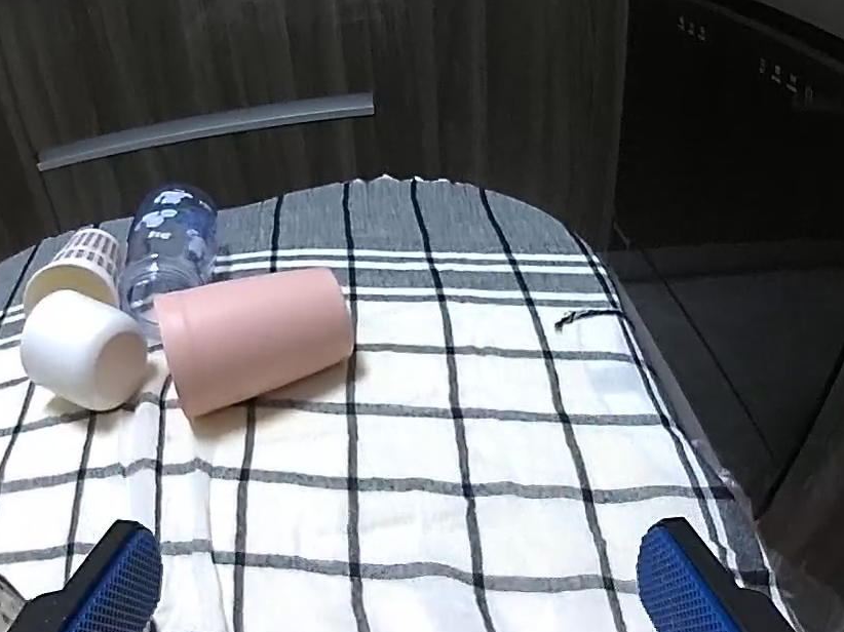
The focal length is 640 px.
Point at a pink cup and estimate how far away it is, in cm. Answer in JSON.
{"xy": [243, 338], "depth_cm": 33.8}
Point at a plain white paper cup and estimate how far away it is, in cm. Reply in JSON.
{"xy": [83, 347], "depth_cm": 34.1}
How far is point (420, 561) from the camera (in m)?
0.284
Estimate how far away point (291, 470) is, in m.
0.335
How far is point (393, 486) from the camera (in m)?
0.320
